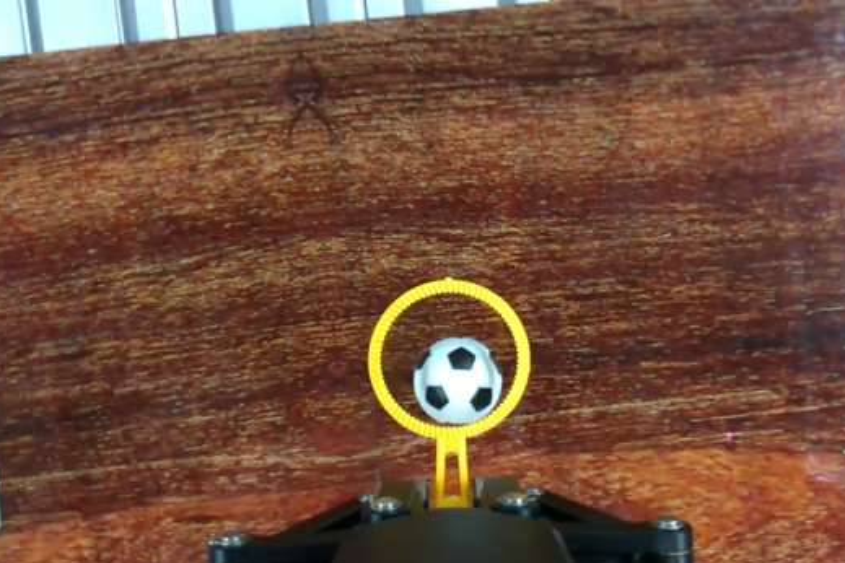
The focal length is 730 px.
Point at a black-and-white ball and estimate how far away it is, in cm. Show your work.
Pixel: (458, 381)
Edge pixels: (414, 381), (502, 381)
Apparent span = 502 - 414 = 88 px
True span ≈ 3.4 cm
Distance = focal length × true span / apparent span = 730 × 3.4 / 88 = 28.2 cm
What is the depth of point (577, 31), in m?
0.312
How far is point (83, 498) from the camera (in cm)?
30.8
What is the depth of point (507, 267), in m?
0.312
